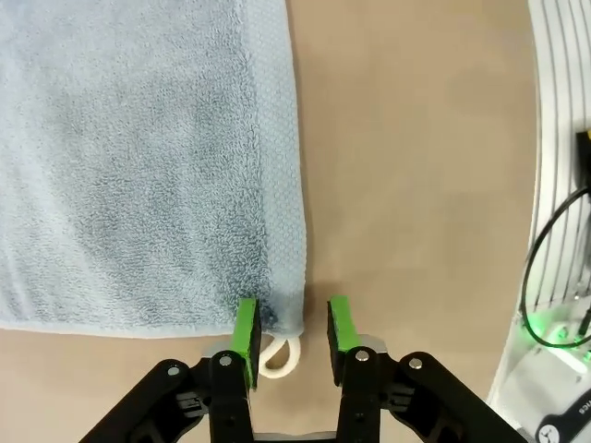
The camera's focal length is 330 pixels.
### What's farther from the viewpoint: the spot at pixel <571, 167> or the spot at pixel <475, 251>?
spot at pixel <571, 167>

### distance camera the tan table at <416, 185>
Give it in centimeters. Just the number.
15.0

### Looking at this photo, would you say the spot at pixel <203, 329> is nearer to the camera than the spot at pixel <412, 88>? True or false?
false

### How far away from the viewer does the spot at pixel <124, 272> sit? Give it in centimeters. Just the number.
15.2

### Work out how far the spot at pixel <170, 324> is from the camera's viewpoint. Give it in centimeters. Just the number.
16.1

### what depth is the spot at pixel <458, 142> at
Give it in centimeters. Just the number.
14.6

